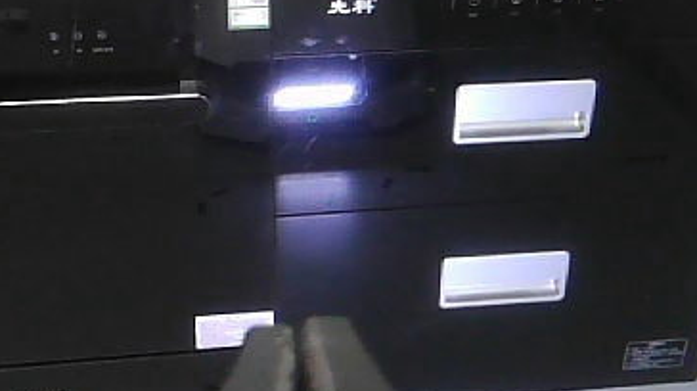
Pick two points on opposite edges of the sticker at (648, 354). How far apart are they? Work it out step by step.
True size: about 8.5 cm
Edges: (624, 356), (685, 353)
Size in the image = sqrt((685 - 624)^2 + (356 - 353)^2) = 61 px
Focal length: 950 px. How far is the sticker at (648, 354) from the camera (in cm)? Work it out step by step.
Depth = focal length * true size / size in the image = 950 * 8.5 / 61 = 132.4 cm
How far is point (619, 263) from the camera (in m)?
1.214
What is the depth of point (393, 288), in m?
1.190
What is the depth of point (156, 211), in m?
1.093
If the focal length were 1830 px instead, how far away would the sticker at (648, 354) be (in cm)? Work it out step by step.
Depth = focal length * true size / size in the image = 1830 * 8.5 / 61 = 255.0 cm
